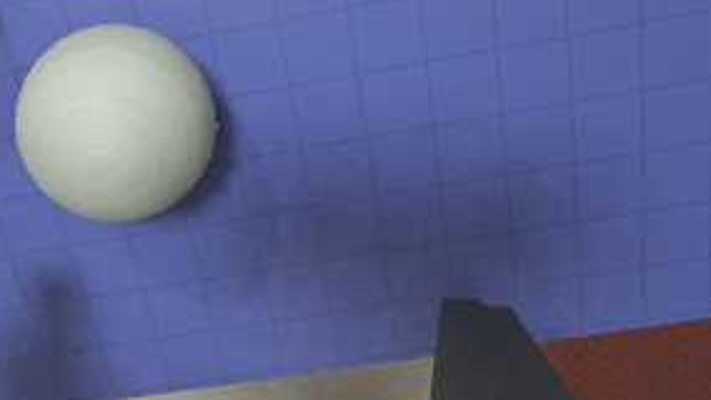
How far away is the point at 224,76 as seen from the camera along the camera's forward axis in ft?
0.505

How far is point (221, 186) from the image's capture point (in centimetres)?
16.5

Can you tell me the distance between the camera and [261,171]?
0.542ft

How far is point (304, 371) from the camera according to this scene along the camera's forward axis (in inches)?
7.53

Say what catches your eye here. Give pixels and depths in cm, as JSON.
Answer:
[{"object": "ball", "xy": [116, 123], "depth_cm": 11.6}]
